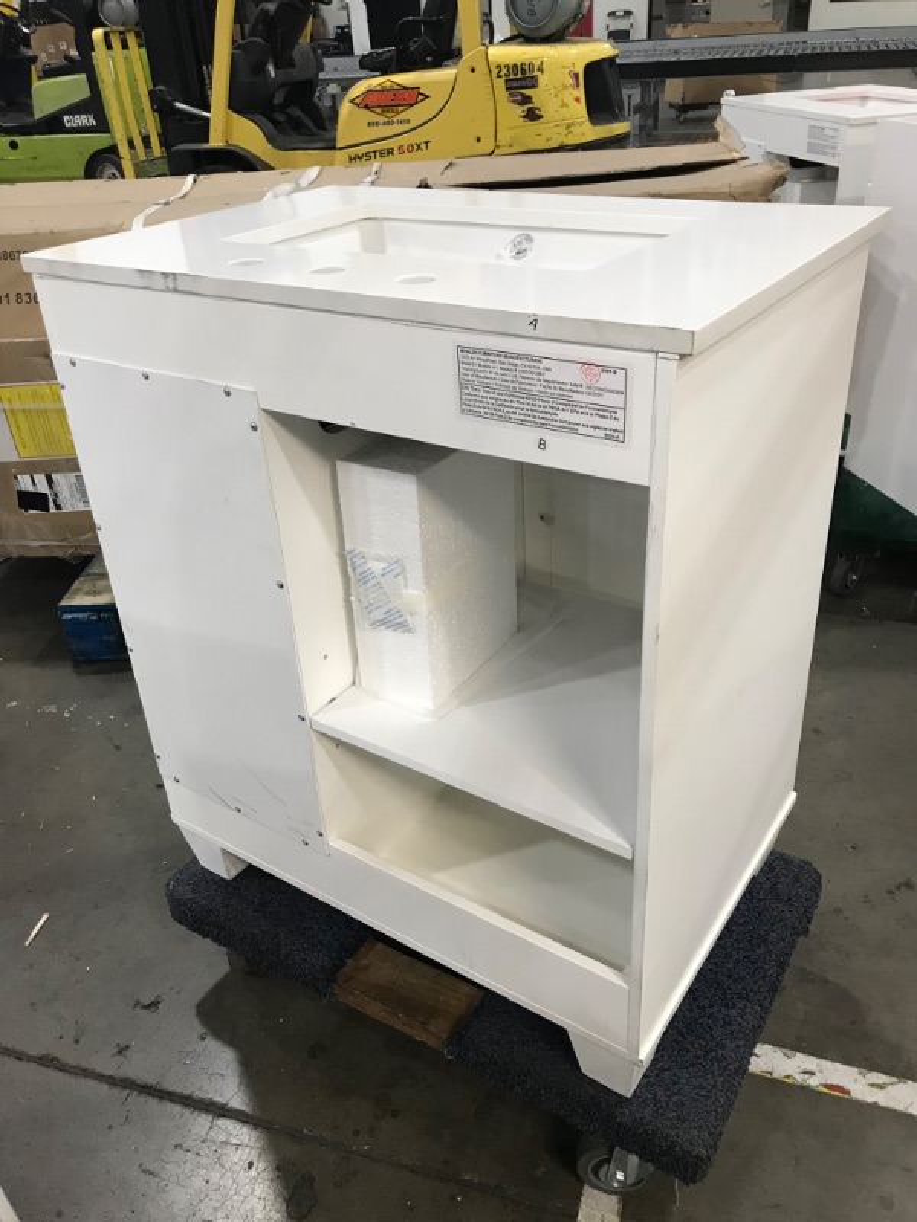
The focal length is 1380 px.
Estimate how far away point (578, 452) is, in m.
1.28
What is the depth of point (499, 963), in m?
1.65
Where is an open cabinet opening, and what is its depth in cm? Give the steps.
Location: (505, 721)
Endpoints: (362, 433), (596, 960)
Size in the image = √((596 - 362)² + (960 - 433)²) = 577 px
Physical size ≈ 72.8 cm
Distance from the camera = focal length · physical size / size in the image = 1380 · 72.8 / 577 = 174.1 cm
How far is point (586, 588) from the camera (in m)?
1.96
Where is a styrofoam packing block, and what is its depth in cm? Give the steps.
Location: (427, 565)
Endpoints: (424, 443), (430, 712)
Size in the image = √((430 - 424)² + (712 - 443)²) = 269 px
Physical size ≈ 32.0 cm
Distance from the camera = focal length · physical size / size in the image = 1380 · 32.0 / 269 = 164.2 cm
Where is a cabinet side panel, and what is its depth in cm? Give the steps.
Location: (735, 613)
Endpoints: (650, 1053), (803, 289)
Size in the image = √((803 - 650)² + (1053 - 289)²) = 779 px
Physical size ≈ 85.0 cm
Distance from the camera = focal length · physical size / size in the image = 1380 · 85.0 / 779 = 150.6 cm
